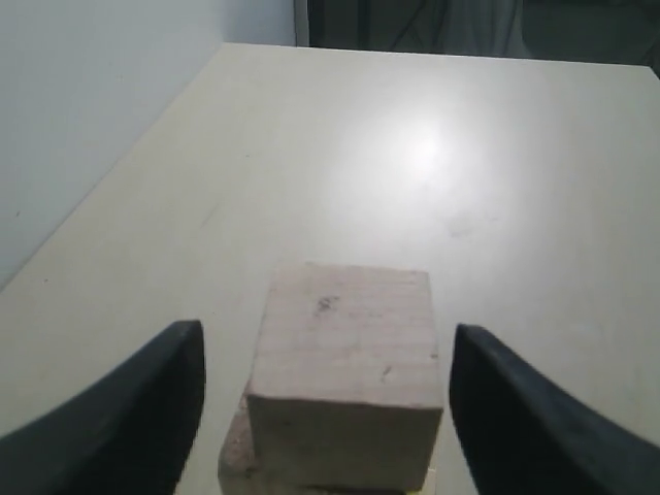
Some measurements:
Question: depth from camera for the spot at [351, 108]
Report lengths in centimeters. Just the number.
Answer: 70.5

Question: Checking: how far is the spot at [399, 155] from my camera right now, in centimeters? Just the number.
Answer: 61.1

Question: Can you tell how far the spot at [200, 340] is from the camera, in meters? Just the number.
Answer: 0.115

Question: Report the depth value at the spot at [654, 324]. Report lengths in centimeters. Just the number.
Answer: 41.2

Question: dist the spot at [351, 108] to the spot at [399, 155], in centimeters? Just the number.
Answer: 13.4

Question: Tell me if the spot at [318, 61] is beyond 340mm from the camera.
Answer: Yes.

